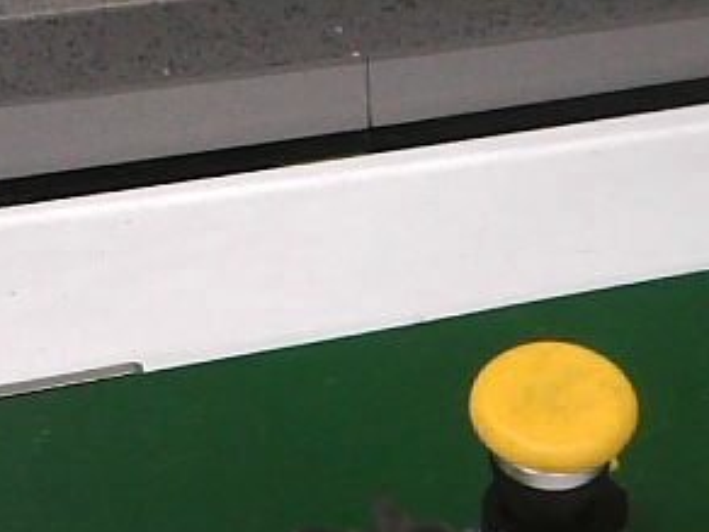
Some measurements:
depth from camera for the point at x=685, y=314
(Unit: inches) Seen from the camera, the point at x=685, y=314 lies at a depth of 15.3in.
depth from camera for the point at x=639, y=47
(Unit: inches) Seen from the camera, the point at x=639, y=47 lies at a depth of 22.1in.
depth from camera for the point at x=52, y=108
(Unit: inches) Seen from the camera, the point at x=52, y=108 lies at a depth of 21.2in.
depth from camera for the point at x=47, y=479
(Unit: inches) Seen from the camera, the point at x=47, y=479 lies at a depth of 14.0in.
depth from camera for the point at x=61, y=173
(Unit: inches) Seen from the camera, the point at x=61, y=173 lies at a depth of 22.3in.
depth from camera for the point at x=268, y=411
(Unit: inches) Seen from the camera, the point at x=268, y=411 lies at a depth of 14.6in.
